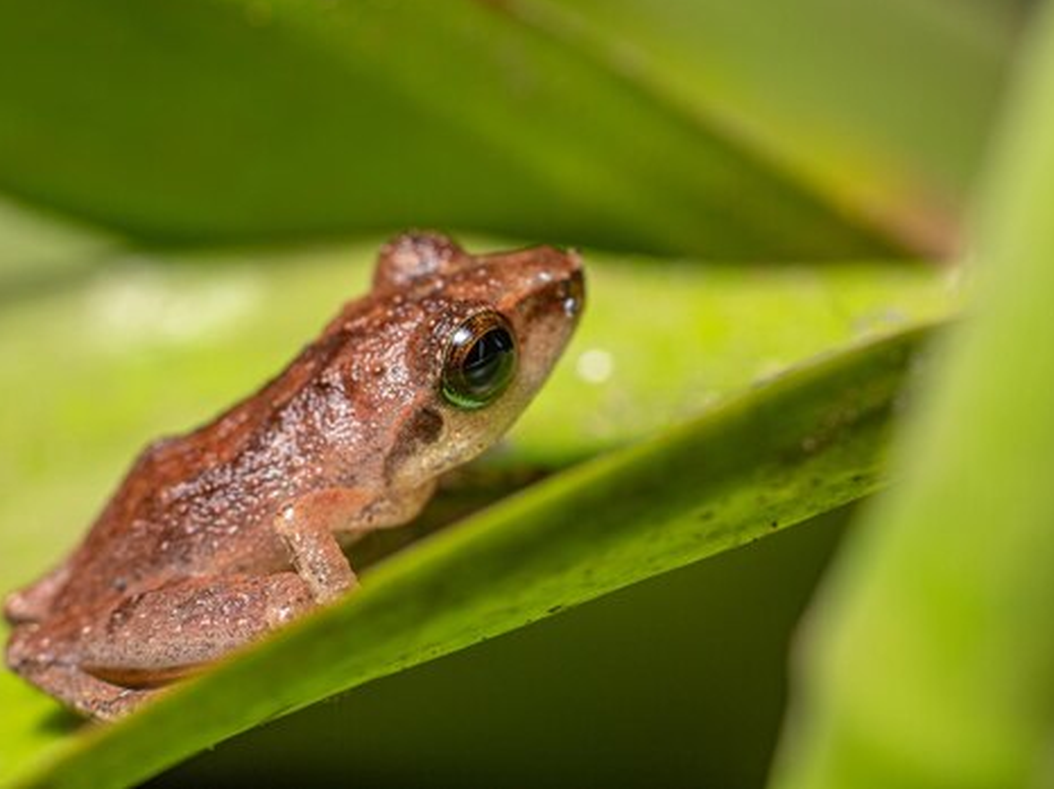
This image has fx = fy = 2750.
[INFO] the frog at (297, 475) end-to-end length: 24 mm
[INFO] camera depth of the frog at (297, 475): 96 mm
